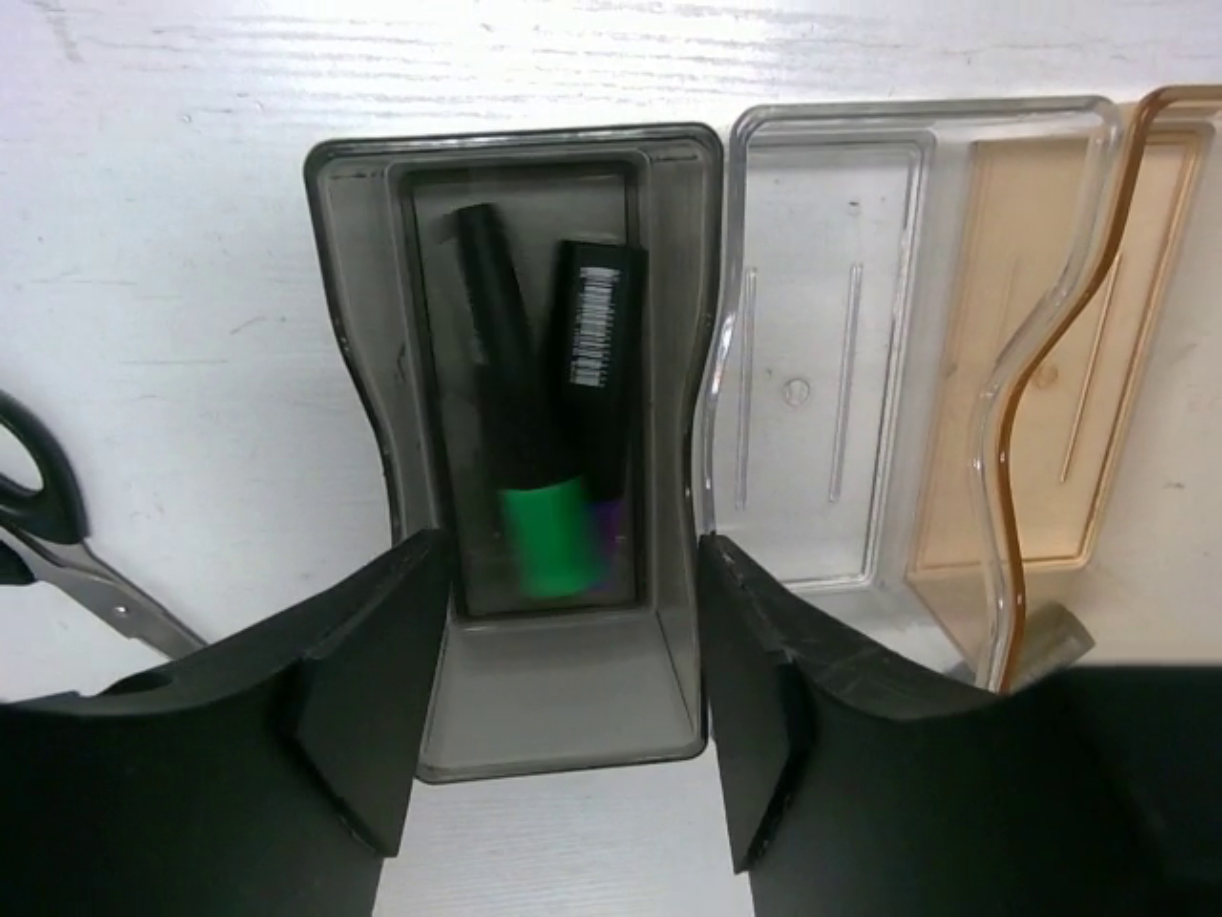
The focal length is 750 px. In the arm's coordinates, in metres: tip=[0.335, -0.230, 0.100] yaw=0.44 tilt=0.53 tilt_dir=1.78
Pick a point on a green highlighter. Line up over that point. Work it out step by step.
Green highlighter: at (537, 478)
Going straight down, the gripper lands at: (548, 440)
Gap right in the picture ≈ -0.004 m
Gap up in the picture ≈ -0.010 m
Picture right, in the arm's axes = (cos(yaw), sin(yaw)) = (cos(0.44), sin(0.44)) = (0.905, 0.426)
Picture up, in the arm's axes = (-sin(yaw), cos(yaw)) = (-0.426, 0.905)
Move = gap right × picture right + gap up × picture up = -0.004 × (0.905, 0.426) + (-0.010) × (-0.426, 0.905) = (0.001, -0.011) m
Goal = tip + move = (0.335, -0.230) + (0.001, -0.011) = (0.336, -0.241) m
Distance to move = √(0.001² + (-0.011)²) = 0.011 m
Lined up before the move (within 0.02 m)? 0.011 < 0.02, so yes
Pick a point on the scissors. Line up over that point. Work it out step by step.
Scissors: at (44, 530)
Going straight down, the gripper lands at: (548, 440)
Gap right in the picture ≈ -0.152 m
Gap up in the picture ≈ -0.029 m
Picture right, in the arm's axes = (cos(yaw), sin(yaw)) = (cos(0.44), sin(0.44)) = (0.905, 0.426)
Picture up, in the arm's axes = (-sin(yaw), cos(yaw)) = (-0.426, 0.905)
Move = gap right × picture right + gap up × picture up = -0.152 × (0.905, 0.426) + (-0.029) × (-0.426, 0.905) = (-0.125, -0.091) m
Goal = tip + move = (0.335, -0.230) + (-0.125, -0.091) = (0.210, -0.321) m
Distance to move = √((-0.125)² + (-0.091)²) = 0.155 m
Lined up before the move (within 0.02 m)? 0.155 ≥ 0.02, so no
